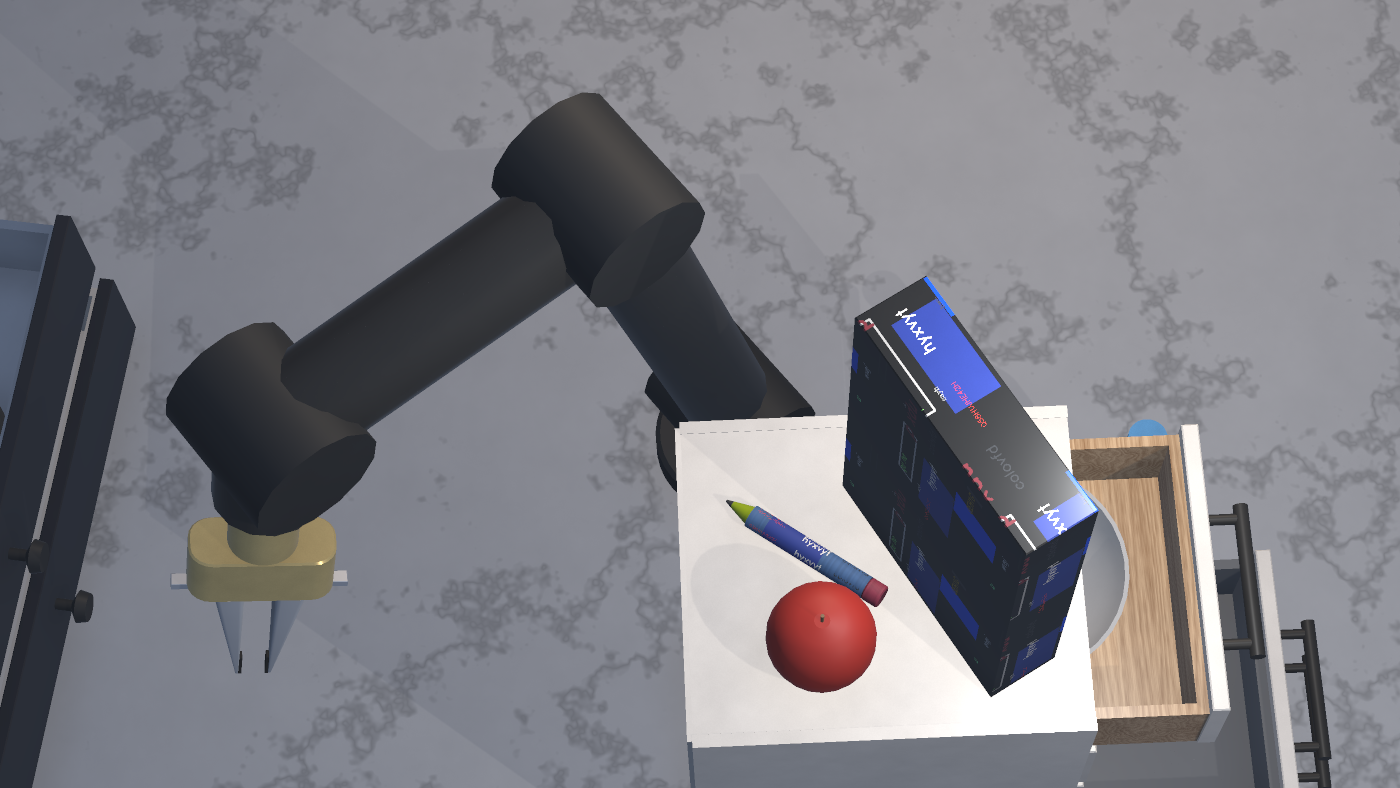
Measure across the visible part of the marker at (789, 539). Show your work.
Actual size: about 12.9 cm
Opposite edges: (726, 500), (883, 598)
Size in the image = sqrt((883 - 726)^2 + (598 - 500)^2) = 185 px
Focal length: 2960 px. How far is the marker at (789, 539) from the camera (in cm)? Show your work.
Depth = focal length * actual size / size in the image = 2960 * 12.9 / 185 = 206.4 cm
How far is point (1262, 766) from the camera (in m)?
2.304
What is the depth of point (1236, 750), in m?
2.353
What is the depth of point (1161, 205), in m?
2.656
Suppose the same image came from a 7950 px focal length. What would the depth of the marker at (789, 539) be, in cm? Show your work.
Depth = focal length * actual size / size in the image = 7950 * 12.9 / 185 = 554.4 cm
